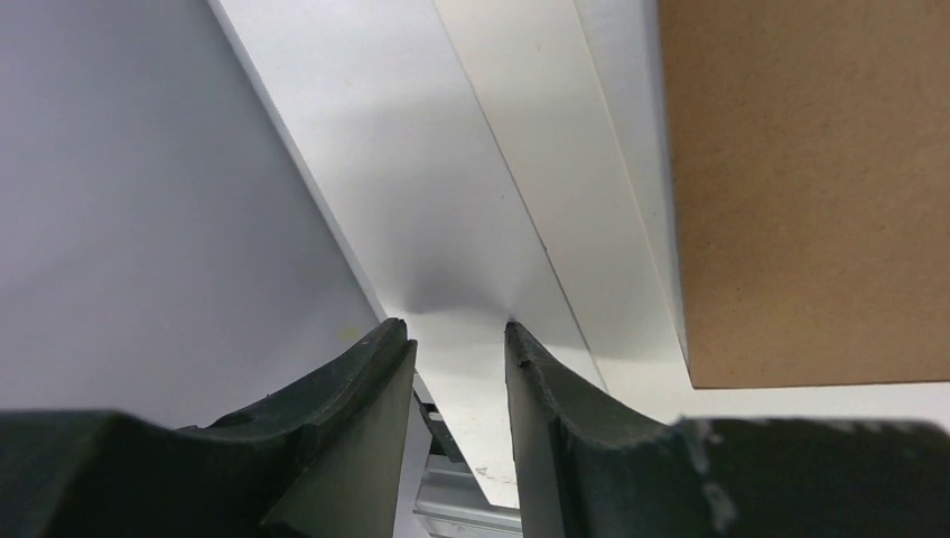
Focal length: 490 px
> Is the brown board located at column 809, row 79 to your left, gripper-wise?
no
